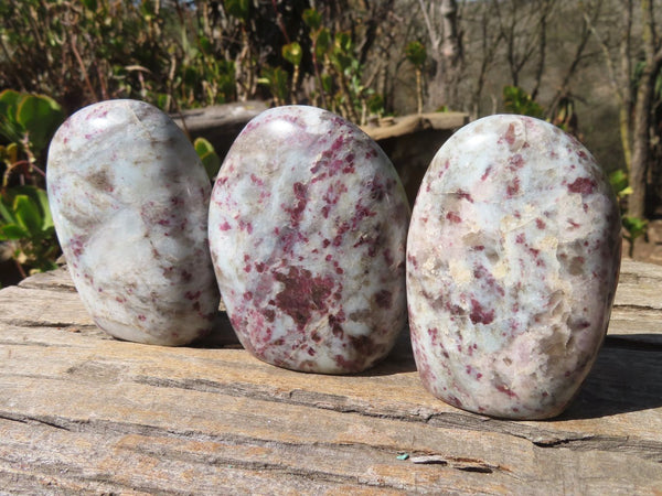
Prompt: How long would the speckled stone located at (511,268) be if I held it up to a ruler?
Response: approximately 12.2 centimetres

Prompt: gripper aperture needed for the green leaf located at (39,119)?
Response: approximately 3.4 centimetres

Prompt: How wide is the speckled stone located at (511,268), for grasping purposes?
Response: approximately 8.5 centimetres

